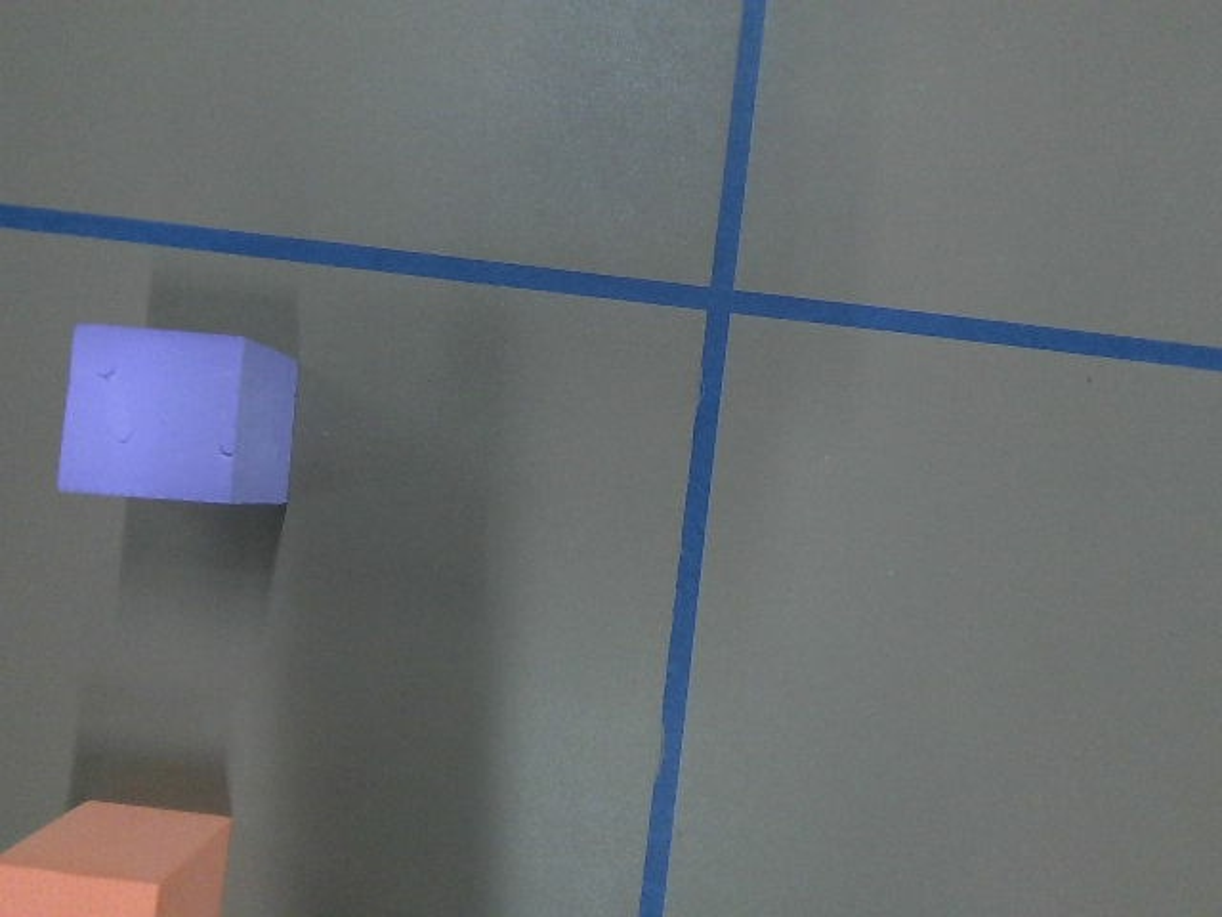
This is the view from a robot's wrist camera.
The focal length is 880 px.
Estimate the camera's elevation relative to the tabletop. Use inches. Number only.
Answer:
14.9
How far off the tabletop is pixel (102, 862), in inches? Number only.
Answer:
2.2
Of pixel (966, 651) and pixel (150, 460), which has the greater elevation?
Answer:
pixel (150, 460)
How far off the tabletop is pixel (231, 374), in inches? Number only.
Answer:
2.4
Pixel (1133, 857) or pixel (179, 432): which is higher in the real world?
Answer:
pixel (179, 432)
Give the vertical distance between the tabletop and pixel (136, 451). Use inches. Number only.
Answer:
2.5
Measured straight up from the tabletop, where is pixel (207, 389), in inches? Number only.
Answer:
2.4
